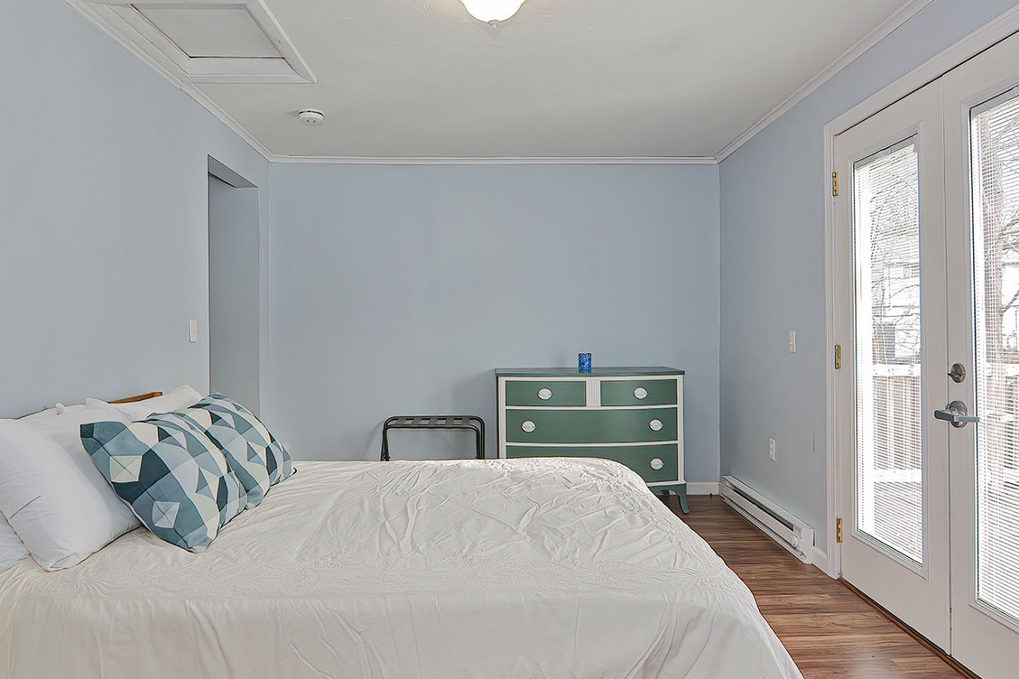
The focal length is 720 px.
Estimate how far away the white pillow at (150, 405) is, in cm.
278.5
